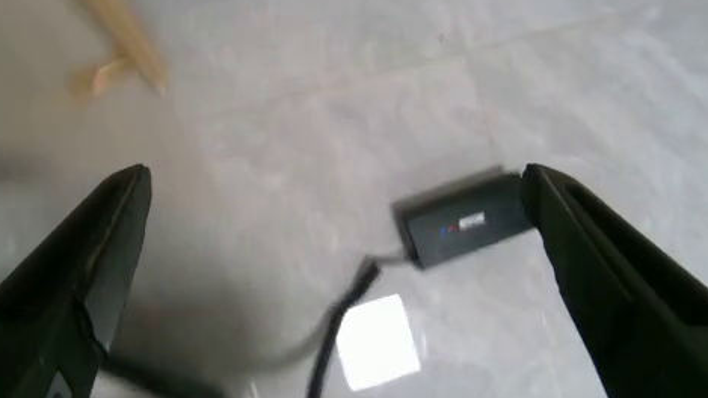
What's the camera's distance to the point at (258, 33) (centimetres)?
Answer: ~75.7 centimetres.
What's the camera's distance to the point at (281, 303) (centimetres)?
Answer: ~74.6 centimetres.
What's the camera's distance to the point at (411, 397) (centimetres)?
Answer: ~76.6 centimetres.
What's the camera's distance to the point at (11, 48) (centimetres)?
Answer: ~69.9 centimetres.
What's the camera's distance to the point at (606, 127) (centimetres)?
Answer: ~83.4 centimetres.
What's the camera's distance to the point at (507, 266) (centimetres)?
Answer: ~79.1 centimetres.
